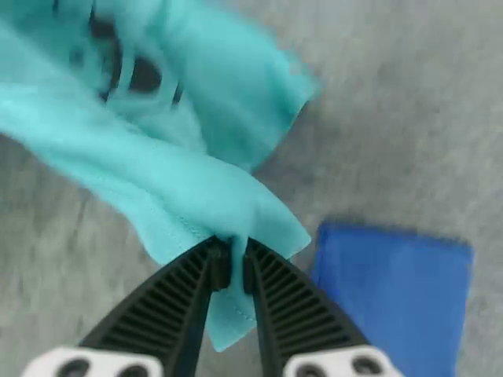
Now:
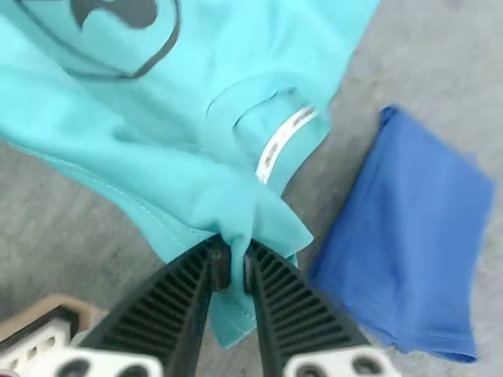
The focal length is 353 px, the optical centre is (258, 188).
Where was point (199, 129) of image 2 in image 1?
hidden
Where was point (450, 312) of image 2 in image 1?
out of view
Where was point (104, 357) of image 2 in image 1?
on the gripper
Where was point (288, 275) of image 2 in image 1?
on the gripper
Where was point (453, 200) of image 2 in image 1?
[412, 301]
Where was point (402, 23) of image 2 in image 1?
[322, 135]
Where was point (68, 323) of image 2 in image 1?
out of view
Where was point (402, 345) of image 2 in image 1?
out of view
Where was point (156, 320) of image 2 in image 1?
on the gripper
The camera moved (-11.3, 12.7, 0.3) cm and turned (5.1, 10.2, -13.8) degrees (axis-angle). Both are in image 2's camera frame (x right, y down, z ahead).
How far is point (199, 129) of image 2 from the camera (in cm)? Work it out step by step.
In image 1: hidden, so can't triangulate
Estimated depth ≈ 21.5 cm
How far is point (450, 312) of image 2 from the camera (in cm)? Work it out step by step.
In image 1: out of view, so can't triangulate
Estimated depth ≈ 26.8 cm
